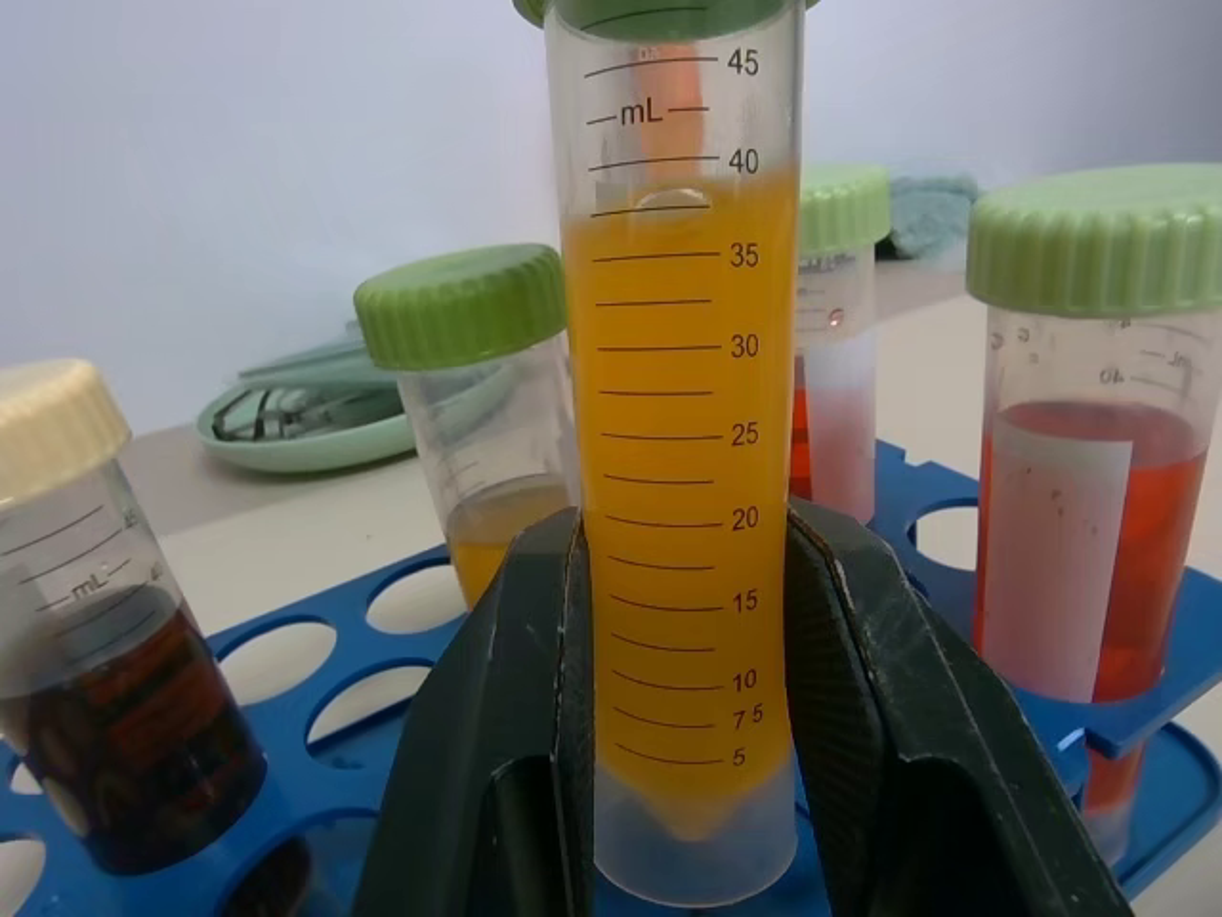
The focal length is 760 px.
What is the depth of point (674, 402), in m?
0.08
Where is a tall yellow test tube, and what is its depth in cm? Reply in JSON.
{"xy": [686, 383], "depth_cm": 7.8}
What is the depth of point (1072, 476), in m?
0.11
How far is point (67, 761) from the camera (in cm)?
11.5
